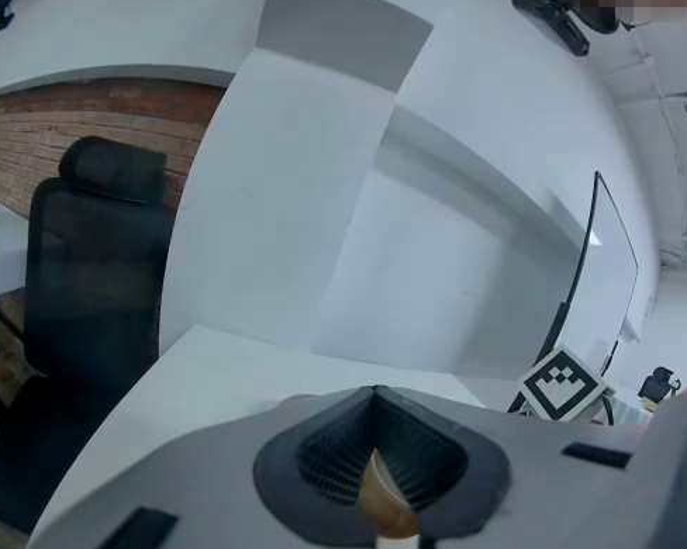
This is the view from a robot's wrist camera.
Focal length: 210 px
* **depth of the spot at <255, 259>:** 47 centimeters.
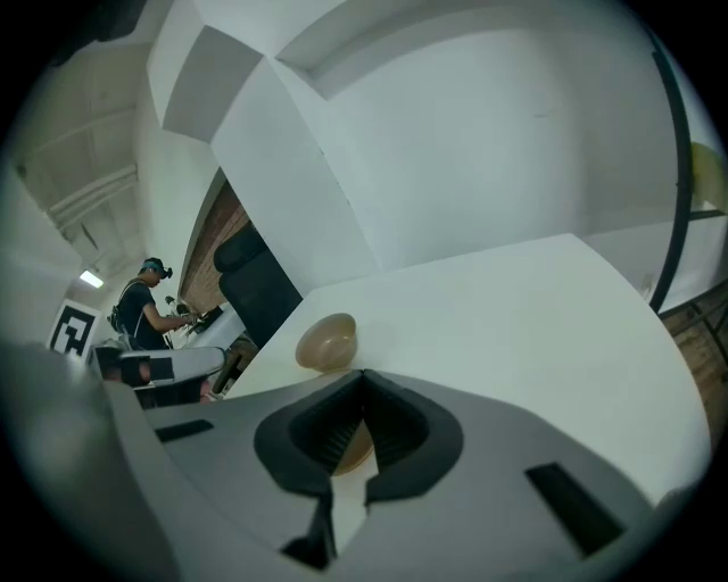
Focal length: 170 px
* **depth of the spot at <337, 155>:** 38 centimeters.
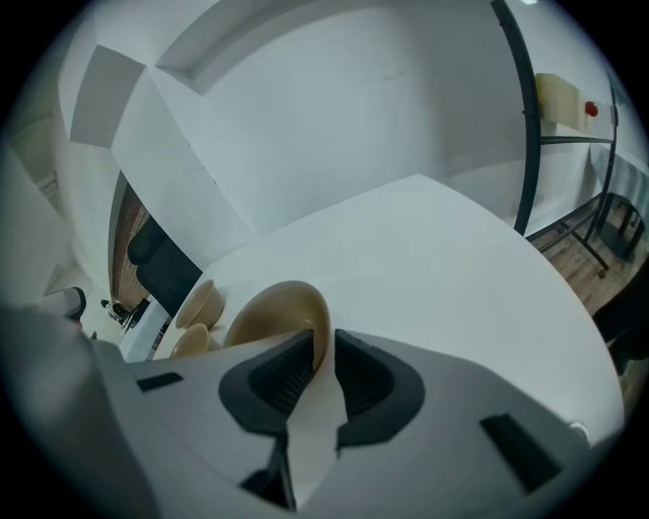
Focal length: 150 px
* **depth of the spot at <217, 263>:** 49 centimeters.
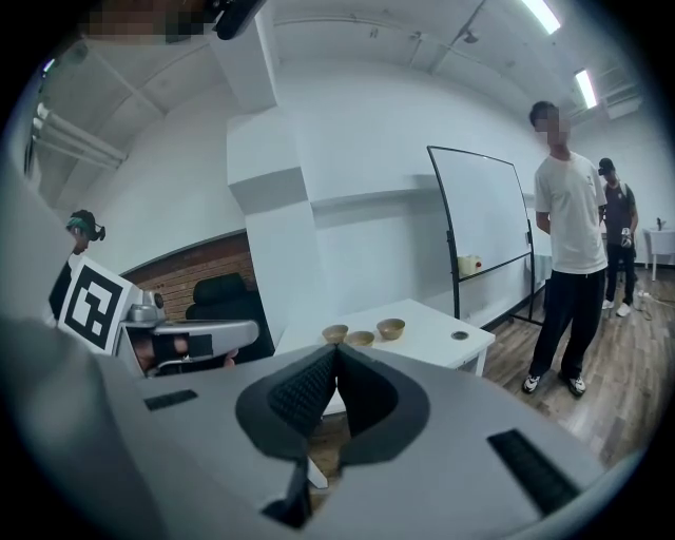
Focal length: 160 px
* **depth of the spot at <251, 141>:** 67 centimeters.
